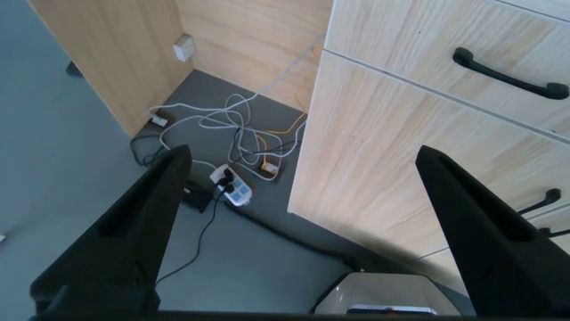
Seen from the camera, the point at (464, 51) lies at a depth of thirty-four centimetres.
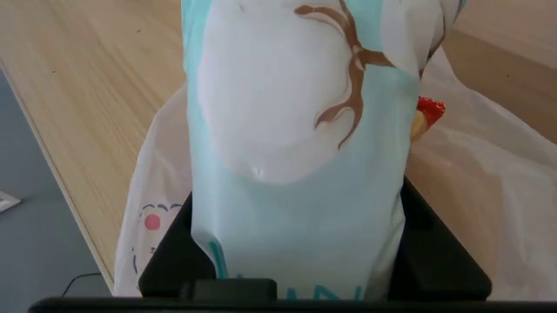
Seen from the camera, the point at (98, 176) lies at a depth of twenty-nine centimetres.
